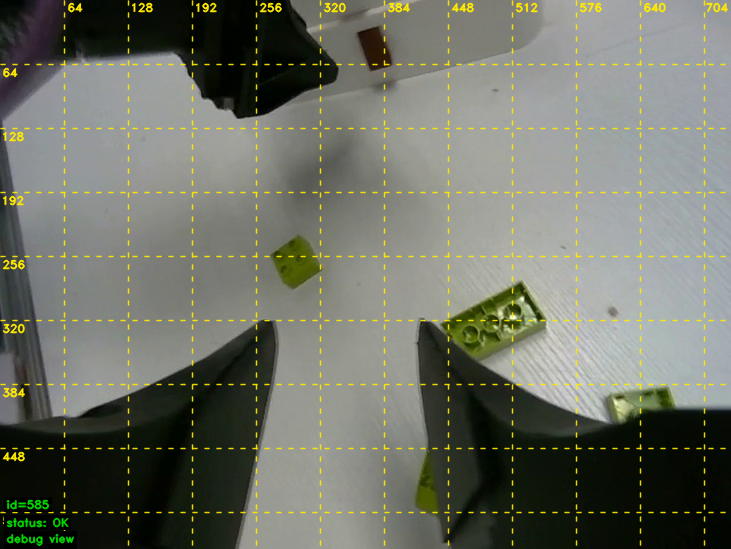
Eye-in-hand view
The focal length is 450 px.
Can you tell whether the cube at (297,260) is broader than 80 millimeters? no
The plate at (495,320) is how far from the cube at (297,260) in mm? 169 millimeters
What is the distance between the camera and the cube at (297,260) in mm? 380 millimeters
